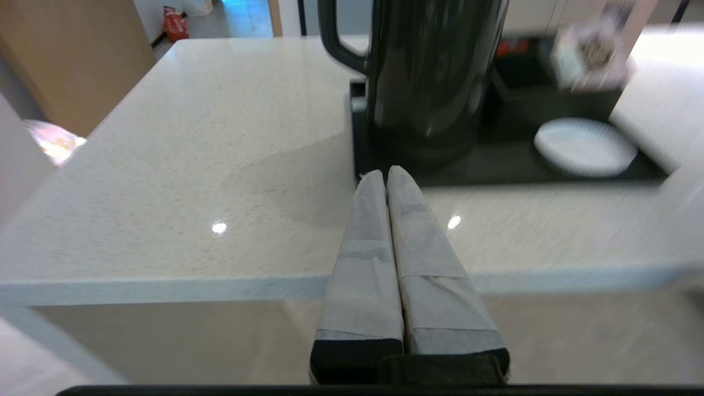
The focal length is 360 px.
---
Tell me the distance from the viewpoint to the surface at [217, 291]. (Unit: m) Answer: 0.331 m
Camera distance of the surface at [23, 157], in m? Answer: 1.024 m
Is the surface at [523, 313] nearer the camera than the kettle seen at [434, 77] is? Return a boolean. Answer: false
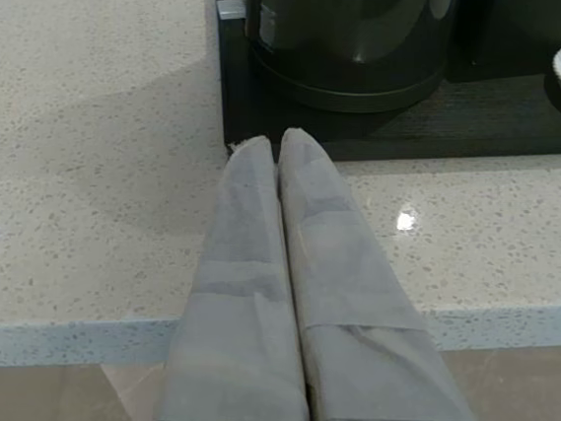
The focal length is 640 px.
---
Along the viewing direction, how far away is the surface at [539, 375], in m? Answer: 1.259 m
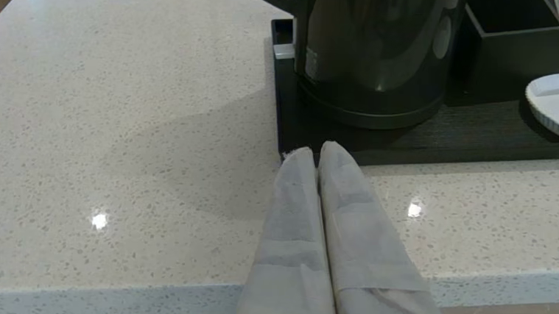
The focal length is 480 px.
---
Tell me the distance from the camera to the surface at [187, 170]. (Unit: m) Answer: 0.405 m
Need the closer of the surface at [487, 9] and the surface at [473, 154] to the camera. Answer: the surface at [473, 154]
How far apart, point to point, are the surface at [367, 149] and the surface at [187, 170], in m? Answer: 0.151 m
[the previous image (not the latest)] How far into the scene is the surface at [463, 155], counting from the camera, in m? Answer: 0.414 m
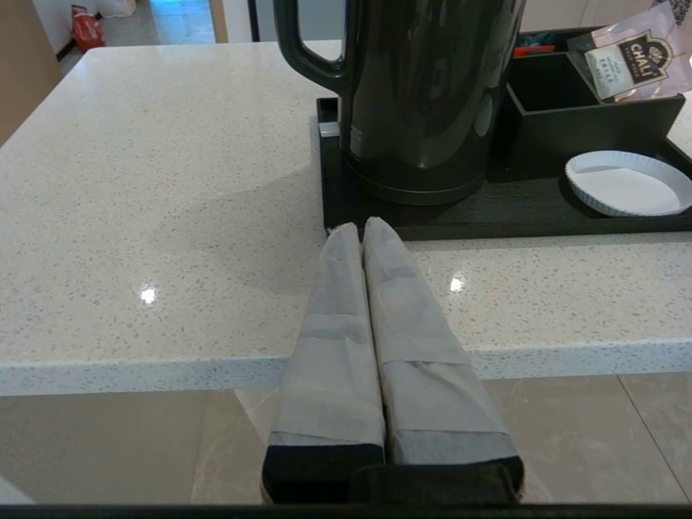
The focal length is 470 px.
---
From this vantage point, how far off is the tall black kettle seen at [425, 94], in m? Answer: 0.344 m
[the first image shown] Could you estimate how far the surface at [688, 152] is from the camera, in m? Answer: 0.457 m
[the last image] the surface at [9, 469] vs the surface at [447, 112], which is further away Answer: the surface at [9, 469]
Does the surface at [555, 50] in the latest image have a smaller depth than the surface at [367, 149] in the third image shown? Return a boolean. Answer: false
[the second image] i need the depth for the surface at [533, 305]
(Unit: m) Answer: 0.340 m
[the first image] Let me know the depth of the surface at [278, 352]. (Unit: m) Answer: 1.065 m
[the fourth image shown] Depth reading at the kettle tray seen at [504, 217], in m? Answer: 0.419 m
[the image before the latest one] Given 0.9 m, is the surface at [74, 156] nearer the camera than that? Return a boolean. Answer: true
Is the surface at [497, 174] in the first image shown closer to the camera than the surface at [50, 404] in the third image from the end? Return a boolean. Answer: true
